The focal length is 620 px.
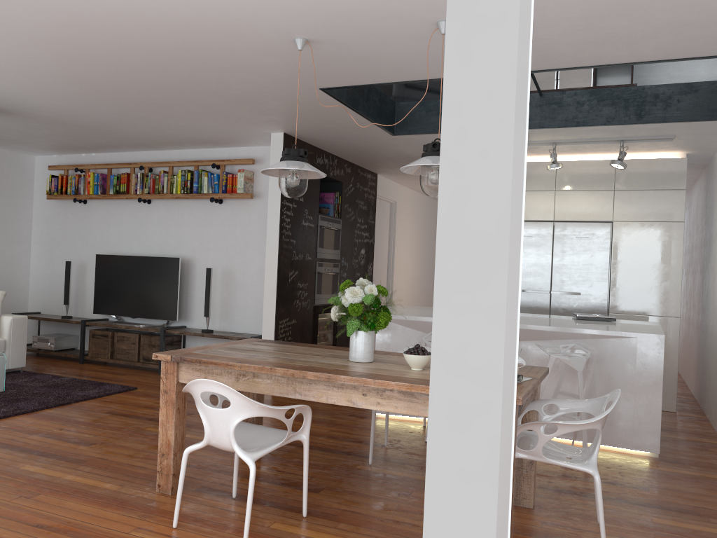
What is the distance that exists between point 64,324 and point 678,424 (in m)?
6.90

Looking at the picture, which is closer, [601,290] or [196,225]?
[601,290]

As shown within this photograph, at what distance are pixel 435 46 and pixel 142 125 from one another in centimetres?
347

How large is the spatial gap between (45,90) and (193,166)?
7.51ft

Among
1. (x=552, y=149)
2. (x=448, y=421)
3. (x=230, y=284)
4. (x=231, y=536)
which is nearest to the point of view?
(x=448, y=421)

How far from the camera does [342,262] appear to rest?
287 inches

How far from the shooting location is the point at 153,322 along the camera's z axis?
720 centimetres

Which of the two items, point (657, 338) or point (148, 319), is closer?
point (657, 338)

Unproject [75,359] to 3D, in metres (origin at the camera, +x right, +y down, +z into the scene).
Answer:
(-3.39, 1.08, 7.43)

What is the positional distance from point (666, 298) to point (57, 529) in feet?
17.9

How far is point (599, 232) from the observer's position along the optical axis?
246 inches

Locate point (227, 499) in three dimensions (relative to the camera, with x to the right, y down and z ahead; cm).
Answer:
(-68, 119, 322)

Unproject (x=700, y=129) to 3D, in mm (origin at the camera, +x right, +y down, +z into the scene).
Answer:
(2812, -1149, 5106)

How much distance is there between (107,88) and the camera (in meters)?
4.70

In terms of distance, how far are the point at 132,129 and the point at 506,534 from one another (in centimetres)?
609

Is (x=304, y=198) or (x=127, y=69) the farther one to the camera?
(x=304, y=198)

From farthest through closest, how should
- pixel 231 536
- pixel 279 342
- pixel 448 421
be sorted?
1. pixel 279 342
2. pixel 231 536
3. pixel 448 421

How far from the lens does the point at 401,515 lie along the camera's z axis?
310 cm

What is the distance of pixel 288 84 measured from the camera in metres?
4.38

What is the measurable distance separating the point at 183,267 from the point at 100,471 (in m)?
3.73

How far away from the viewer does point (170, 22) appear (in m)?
3.34

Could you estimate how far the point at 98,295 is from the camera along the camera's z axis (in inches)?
287

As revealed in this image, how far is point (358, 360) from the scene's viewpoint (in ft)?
10.6
